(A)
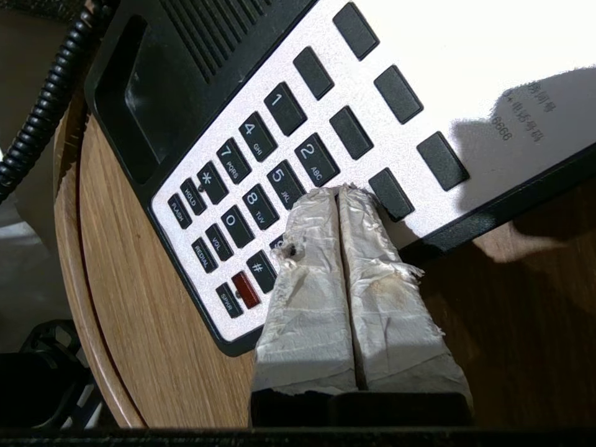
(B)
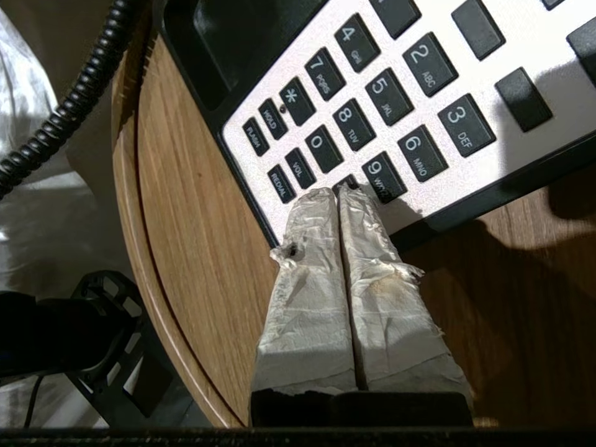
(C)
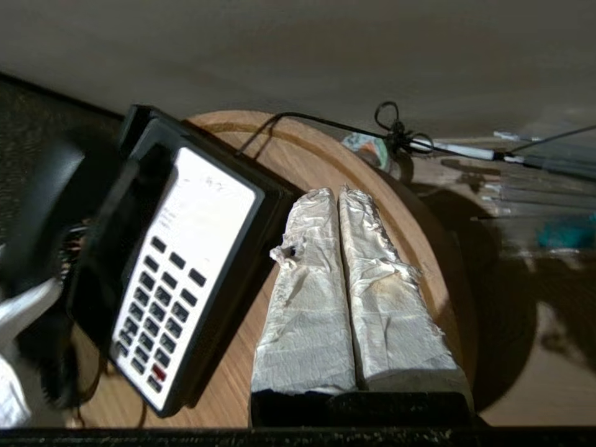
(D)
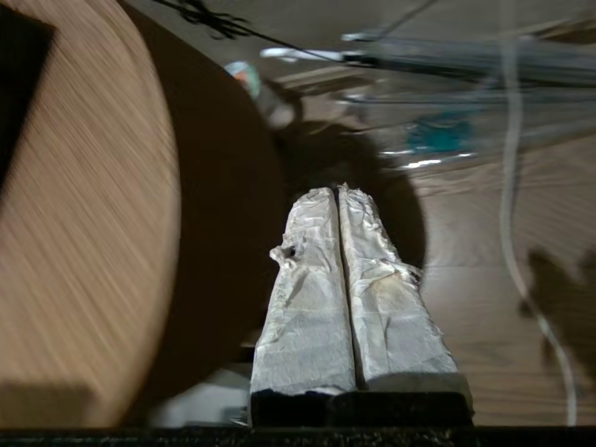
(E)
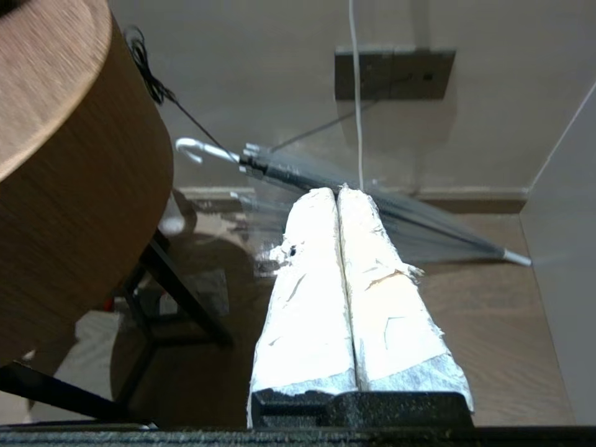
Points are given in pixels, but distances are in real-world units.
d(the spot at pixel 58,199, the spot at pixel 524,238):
87.2 centimetres
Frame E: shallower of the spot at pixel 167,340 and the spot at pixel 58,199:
the spot at pixel 58,199
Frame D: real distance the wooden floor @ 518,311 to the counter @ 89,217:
70.0 centimetres
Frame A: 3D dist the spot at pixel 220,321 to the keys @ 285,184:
7.8 centimetres
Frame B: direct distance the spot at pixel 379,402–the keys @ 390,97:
8.8 centimetres
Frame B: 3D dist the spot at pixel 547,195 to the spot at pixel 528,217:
1.0 centimetres
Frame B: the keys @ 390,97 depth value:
11.9 centimetres
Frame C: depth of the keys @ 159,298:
30.4 centimetres
